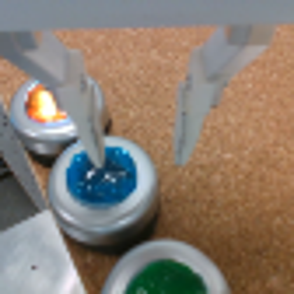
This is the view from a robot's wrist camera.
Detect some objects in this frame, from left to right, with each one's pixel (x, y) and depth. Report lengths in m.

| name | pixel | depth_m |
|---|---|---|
| silver jar with blue top | [103, 208] | 0.208 |
| silver jar with green top | [169, 267] | 0.183 |

